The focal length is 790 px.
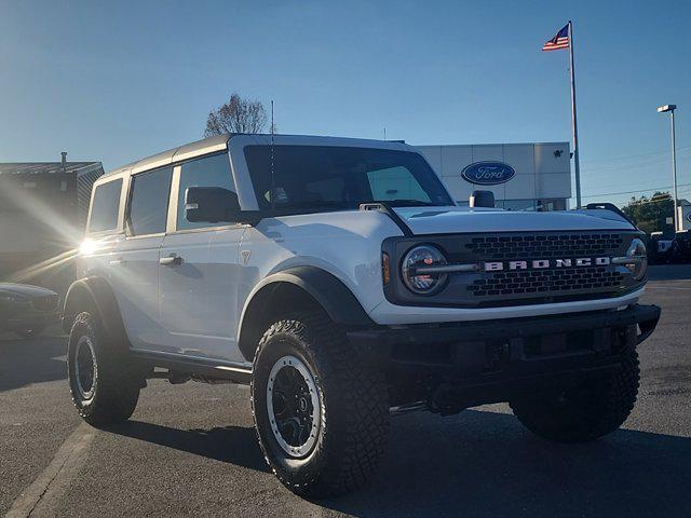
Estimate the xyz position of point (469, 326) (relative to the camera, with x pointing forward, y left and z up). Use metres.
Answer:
(3.87, -0.61, -0.33)

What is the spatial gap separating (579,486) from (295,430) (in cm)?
158

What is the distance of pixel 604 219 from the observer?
4676mm

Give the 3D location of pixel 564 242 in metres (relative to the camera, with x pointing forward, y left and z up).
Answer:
(4.27, -1.18, 0.09)

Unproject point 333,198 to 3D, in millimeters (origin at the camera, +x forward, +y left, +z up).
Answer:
(5430, 85, 419)

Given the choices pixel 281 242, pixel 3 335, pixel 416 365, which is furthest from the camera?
pixel 3 335

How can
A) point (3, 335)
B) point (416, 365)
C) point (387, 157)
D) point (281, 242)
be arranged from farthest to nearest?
1. point (3, 335)
2. point (387, 157)
3. point (281, 242)
4. point (416, 365)

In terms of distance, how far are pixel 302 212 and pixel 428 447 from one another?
70.6 inches

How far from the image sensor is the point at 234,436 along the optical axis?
5.90 meters

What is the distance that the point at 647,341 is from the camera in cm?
1027

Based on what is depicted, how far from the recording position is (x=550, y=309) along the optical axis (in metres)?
4.16

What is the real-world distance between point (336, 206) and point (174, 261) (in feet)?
3.87

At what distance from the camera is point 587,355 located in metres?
4.18

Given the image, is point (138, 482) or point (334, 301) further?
point (138, 482)

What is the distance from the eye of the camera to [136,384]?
250 inches

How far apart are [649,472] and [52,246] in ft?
53.2

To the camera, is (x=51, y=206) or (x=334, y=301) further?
(x=51, y=206)

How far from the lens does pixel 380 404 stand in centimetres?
397

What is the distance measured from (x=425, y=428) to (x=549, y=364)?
2113mm

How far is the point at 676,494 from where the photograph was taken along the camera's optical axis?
4.11 metres

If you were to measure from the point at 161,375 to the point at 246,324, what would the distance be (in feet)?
6.09

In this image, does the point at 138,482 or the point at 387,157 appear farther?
the point at 387,157

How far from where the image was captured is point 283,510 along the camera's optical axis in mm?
4078
